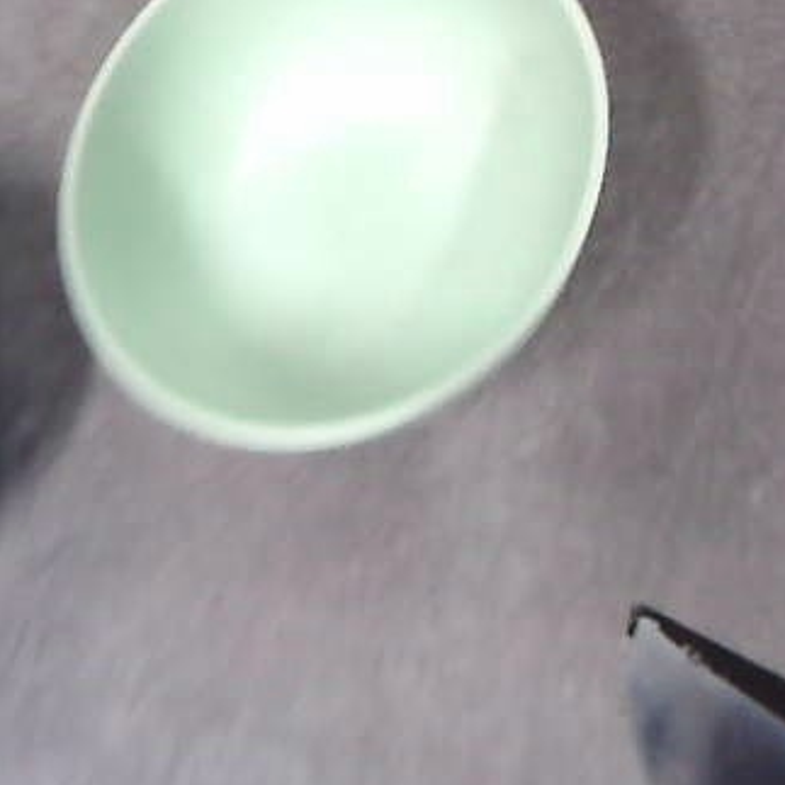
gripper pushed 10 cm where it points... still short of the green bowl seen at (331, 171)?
Yep

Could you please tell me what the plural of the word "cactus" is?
Cacti or cactuses

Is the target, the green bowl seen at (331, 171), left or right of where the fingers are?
Right

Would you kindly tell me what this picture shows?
The picture shows a light green bowl on a fuzzy-looking grey surface, with a dark, pointed gripper tip reaching in from the lower right.

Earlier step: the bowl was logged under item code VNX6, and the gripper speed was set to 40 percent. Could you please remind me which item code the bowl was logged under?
The bowl was logged under item code VNX6.

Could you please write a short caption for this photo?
An empty pale green bowl rests on a soft greyish surface.

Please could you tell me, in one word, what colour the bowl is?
Green

